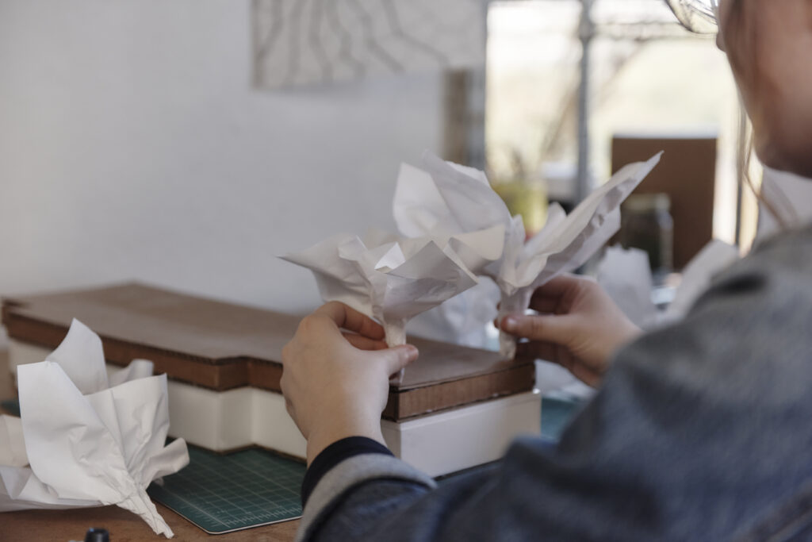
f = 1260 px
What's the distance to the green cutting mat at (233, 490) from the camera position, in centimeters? 129.1 cm.
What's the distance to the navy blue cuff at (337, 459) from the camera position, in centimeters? 104.0 cm.
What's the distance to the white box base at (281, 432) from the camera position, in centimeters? 138.4 cm.
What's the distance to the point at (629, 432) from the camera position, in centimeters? 84.1 cm.
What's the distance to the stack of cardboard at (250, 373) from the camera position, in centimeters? 138.9 cm.
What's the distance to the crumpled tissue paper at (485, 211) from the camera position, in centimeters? 135.0 cm.
